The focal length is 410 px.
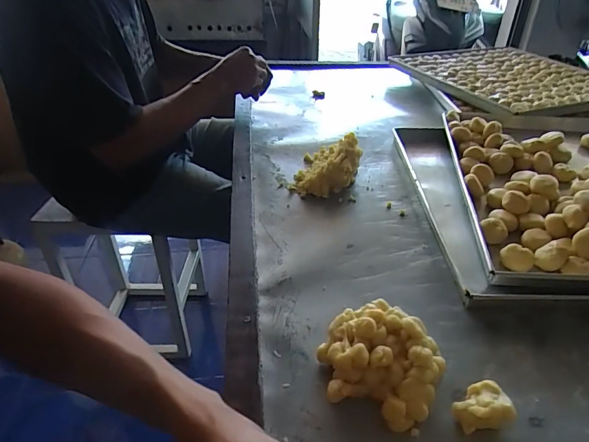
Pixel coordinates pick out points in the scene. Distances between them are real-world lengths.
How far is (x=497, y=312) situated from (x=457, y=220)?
19.4cm

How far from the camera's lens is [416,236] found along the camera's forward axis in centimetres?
62.2

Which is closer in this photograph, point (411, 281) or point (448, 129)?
point (411, 281)

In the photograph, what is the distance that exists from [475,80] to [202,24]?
169.3cm

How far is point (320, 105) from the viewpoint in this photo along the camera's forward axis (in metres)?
1.102

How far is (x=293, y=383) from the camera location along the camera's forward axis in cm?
42.2

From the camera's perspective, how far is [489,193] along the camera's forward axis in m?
0.655

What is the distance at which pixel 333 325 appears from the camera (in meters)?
0.440

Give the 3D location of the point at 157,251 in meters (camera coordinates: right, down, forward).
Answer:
(-0.352, 0.079, 1.096)

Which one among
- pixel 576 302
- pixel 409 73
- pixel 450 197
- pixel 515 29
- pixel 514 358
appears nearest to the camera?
pixel 514 358

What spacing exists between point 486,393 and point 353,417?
12.8 cm

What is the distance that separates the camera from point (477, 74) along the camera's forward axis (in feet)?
3.589

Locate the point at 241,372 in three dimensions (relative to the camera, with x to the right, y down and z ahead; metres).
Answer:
(-0.054, 0.156, 0.431)

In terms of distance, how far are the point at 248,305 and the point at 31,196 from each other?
2.060m

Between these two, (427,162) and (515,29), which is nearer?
(427,162)

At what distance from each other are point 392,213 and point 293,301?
0.245 metres

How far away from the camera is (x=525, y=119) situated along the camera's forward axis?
33.15 inches

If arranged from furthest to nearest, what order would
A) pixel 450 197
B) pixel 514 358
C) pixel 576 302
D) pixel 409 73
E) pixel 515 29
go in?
pixel 515 29, pixel 409 73, pixel 450 197, pixel 576 302, pixel 514 358

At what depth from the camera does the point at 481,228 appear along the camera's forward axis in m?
0.586

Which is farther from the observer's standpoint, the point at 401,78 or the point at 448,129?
the point at 401,78

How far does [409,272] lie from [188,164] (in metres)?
0.632

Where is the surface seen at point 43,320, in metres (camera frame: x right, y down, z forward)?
(-0.200, 0.080, 0.344)

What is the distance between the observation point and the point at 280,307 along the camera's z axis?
510mm
